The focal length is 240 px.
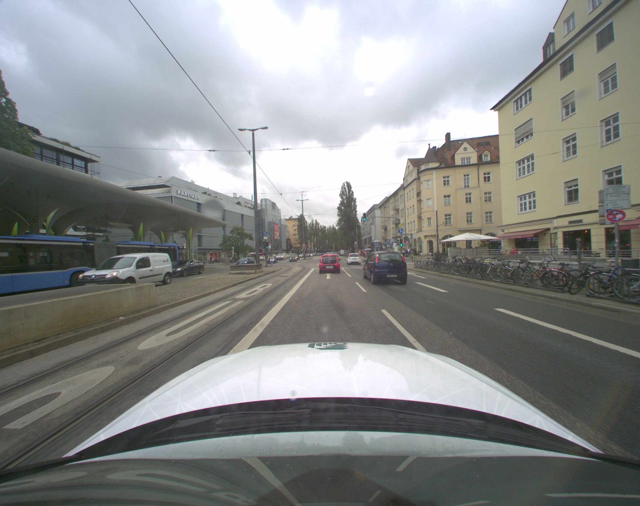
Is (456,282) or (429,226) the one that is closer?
(456,282)

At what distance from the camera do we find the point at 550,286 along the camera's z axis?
8509mm

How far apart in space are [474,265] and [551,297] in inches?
201

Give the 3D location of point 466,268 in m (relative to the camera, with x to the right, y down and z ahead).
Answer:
(7.87, 0.93, 13.33)

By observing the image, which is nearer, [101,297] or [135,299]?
[101,297]

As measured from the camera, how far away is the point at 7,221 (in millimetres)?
24008

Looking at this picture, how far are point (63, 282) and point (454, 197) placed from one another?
53.7 metres

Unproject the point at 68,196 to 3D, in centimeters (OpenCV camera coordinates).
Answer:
(-1792, -378, 1674)

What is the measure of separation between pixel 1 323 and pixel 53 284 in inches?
508

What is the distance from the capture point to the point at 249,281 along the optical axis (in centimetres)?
1352

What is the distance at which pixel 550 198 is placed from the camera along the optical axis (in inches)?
861

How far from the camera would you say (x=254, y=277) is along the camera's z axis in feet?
50.3

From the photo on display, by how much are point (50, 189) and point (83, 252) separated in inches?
168

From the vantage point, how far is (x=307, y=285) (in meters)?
11.2

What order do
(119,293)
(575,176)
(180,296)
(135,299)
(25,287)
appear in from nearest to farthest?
(119,293) < (135,299) < (180,296) < (25,287) < (575,176)

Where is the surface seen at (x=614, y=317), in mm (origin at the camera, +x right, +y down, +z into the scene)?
(6513, 1459, 5383)

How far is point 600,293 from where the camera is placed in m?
7.12

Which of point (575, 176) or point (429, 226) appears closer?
point (575, 176)

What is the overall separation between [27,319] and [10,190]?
19079mm

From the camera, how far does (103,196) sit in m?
17.1

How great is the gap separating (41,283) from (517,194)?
3832cm

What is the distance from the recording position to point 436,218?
47.7 metres

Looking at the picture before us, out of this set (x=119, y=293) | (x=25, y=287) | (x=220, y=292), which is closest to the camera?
(x=119, y=293)
